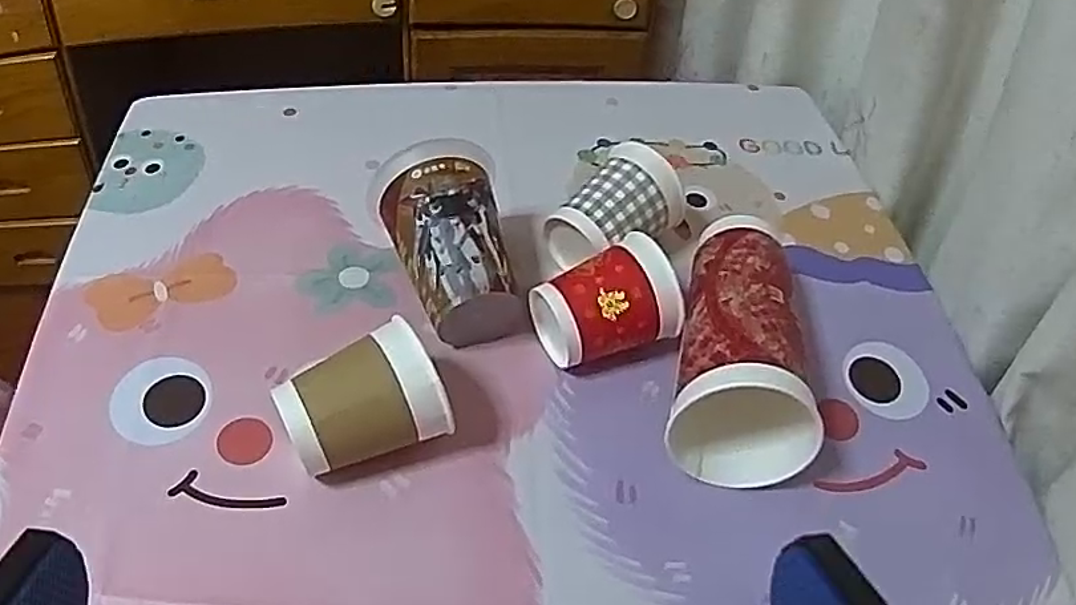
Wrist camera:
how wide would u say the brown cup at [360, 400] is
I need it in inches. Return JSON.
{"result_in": 3.7}
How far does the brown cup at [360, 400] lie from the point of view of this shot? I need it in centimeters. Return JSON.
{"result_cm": 46.4}
